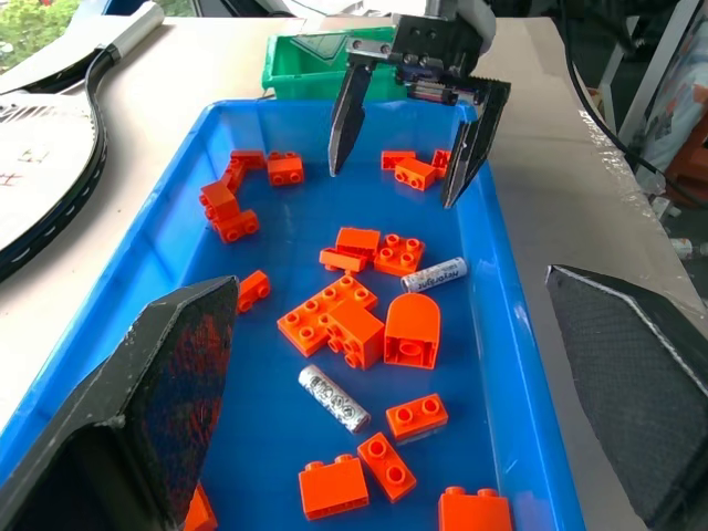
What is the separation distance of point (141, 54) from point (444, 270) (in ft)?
1.86

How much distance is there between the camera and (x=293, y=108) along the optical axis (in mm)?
369

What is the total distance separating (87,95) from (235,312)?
52.2 centimetres

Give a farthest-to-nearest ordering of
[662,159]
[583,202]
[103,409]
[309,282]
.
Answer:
[662,159] > [583,202] > [309,282] > [103,409]

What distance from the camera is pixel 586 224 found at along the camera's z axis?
34.5 cm

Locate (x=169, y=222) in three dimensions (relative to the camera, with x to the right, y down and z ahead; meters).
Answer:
(-0.125, -0.031, 0.294)

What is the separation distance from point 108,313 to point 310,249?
0.14 meters

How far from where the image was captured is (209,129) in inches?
14.05

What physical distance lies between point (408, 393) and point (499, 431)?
0.05 metres

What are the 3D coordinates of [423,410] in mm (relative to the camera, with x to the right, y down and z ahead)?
(35, 74, 225)

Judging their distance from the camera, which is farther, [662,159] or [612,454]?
[662,159]

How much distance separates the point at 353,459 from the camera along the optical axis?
209 millimetres

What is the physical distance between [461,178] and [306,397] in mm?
159

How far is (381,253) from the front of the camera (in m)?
0.30

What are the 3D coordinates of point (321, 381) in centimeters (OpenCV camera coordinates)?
(-1.8, 6.2, 24.0)

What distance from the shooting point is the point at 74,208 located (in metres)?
0.37

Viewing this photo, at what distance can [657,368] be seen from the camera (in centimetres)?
6.3

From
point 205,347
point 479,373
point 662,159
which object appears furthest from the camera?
point 662,159

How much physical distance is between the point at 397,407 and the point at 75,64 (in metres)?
0.59

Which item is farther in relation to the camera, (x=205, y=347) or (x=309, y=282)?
(x=309, y=282)

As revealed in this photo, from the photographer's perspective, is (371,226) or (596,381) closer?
(596,381)

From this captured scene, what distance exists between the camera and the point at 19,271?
0.33m

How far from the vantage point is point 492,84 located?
26.1cm
